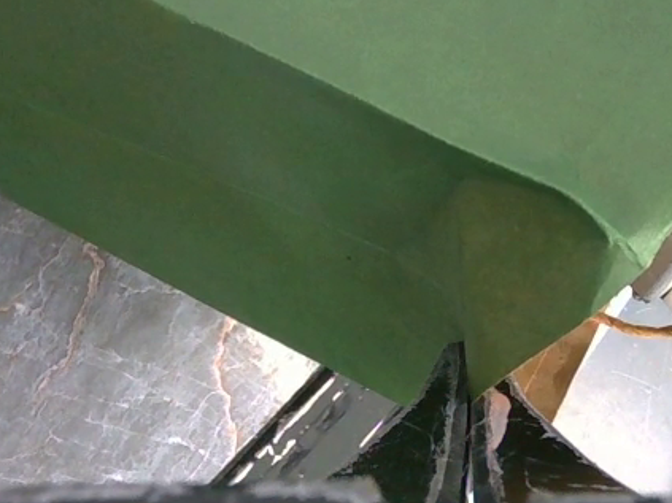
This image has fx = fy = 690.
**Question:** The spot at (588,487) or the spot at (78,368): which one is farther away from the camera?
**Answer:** spot at (78,368)

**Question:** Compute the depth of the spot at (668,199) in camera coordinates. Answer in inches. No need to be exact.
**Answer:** 3

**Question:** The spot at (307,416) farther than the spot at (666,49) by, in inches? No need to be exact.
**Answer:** 10

